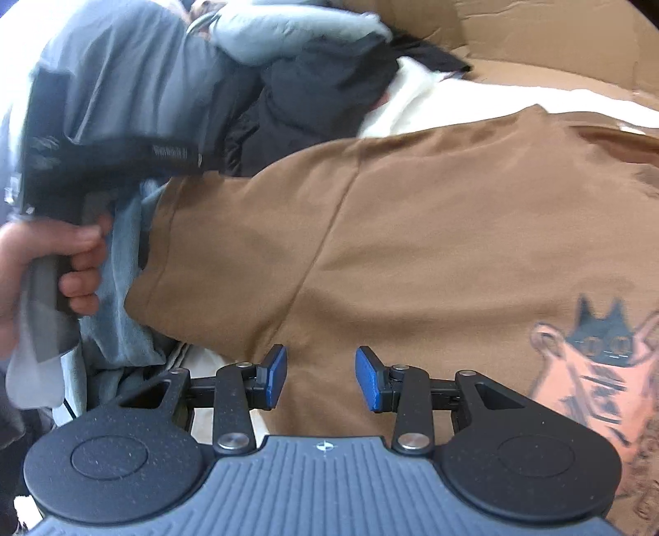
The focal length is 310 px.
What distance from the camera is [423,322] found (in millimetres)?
170

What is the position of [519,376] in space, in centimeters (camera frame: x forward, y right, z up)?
(12.9, 9.9, -4.9)

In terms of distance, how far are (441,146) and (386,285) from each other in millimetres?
147

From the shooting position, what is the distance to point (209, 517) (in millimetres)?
37

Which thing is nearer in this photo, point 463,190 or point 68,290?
point 68,290

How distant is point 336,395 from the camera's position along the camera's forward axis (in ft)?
0.55

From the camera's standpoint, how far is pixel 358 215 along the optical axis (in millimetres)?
230

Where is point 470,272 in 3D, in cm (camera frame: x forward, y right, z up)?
(17.3, 8.8, 0.5)

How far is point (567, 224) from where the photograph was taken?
15.4cm

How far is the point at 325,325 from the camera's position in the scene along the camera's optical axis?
7.66 inches

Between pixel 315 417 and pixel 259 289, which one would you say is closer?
pixel 315 417

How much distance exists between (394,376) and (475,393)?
29 mm

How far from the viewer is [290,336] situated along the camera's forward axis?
0.20 m

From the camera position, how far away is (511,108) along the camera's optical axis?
233 millimetres

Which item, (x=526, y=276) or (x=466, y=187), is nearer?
(x=526, y=276)

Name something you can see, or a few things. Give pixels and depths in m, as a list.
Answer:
- brown T-shirt [433, 231]: 0.200 m

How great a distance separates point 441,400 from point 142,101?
429 mm

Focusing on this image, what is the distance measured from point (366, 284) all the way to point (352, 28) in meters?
0.27
